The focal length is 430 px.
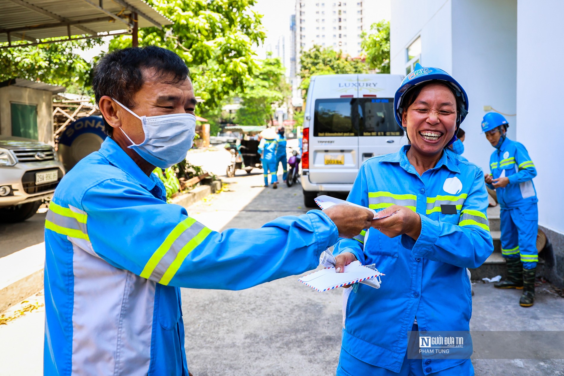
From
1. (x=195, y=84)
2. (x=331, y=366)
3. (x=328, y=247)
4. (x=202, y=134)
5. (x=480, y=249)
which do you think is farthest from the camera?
(x=202, y=134)

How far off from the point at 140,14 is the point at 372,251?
7.41 m

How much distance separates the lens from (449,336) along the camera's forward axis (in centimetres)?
172

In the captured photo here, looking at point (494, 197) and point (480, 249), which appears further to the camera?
point (494, 197)

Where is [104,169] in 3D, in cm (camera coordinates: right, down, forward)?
(-52, -6, 127)

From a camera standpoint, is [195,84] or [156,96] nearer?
[156,96]

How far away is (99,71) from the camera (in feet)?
5.10

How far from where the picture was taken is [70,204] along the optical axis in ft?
4.01

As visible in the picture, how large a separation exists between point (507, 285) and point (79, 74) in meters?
10.2

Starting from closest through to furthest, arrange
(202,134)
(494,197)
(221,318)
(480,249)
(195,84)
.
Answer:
(480,249)
(221,318)
(494,197)
(195,84)
(202,134)

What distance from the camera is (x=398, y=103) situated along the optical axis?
2051 mm

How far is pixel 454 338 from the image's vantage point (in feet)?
5.65

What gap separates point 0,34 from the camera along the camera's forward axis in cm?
860

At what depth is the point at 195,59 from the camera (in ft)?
37.6

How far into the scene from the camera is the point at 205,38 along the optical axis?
11.9 m

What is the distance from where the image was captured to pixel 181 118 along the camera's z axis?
5.32 ft

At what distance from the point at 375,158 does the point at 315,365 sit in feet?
6.86

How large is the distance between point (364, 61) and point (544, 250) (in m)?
50.6

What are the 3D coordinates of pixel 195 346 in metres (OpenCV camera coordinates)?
(-0.75, 1.38, 3.75)

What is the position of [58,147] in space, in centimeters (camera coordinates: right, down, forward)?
(-530, -97, 1023)

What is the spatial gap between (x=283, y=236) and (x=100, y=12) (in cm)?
787

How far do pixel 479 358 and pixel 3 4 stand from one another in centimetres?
816

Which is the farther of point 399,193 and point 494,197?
point 494,197
